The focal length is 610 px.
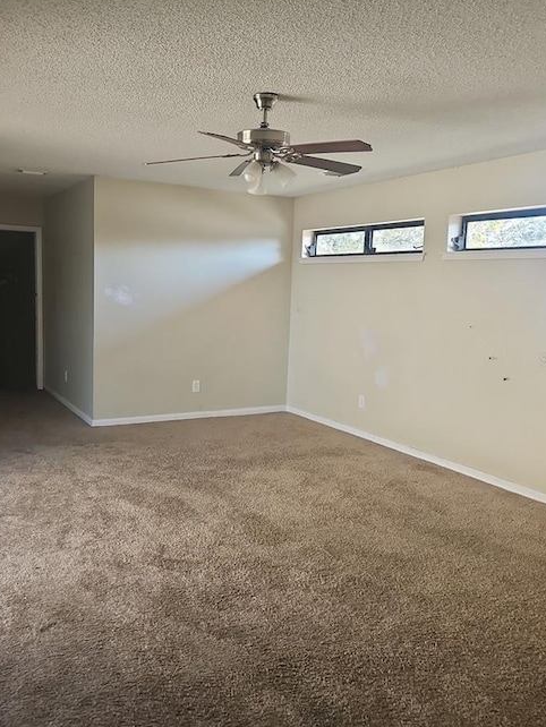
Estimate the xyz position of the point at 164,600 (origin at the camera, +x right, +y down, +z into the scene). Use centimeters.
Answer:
(-48, 105, 271)

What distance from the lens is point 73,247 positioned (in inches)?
237

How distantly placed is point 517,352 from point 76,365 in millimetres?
4060

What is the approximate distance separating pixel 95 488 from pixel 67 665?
1.87 meters

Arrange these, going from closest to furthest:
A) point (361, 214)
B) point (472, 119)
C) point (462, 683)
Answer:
point (462, 683), point (472, 119), point (361, 214)

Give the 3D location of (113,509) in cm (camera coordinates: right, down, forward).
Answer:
(-97, 88, 369)

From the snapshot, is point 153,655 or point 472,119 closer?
point 153,655

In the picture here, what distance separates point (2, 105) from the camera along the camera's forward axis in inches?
126

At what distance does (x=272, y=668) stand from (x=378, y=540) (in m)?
1.31

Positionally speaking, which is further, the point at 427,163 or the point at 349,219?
the point at 349,219

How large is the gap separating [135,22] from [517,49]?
145cm

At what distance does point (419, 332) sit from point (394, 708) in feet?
10.9

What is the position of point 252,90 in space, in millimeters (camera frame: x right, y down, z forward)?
(-102, -1314, 2937)

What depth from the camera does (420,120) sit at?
11.2 ft

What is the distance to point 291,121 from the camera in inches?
139

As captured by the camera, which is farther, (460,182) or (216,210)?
(216,210)

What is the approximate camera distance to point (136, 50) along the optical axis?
8.05 feet

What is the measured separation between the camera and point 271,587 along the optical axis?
2879mm

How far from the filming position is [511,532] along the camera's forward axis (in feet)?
11.9

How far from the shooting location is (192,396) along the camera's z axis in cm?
608

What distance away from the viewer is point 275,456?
496 centimetres

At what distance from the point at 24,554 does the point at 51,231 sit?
4.64 m

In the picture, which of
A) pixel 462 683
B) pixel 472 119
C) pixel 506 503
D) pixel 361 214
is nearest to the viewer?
pixel 462 683
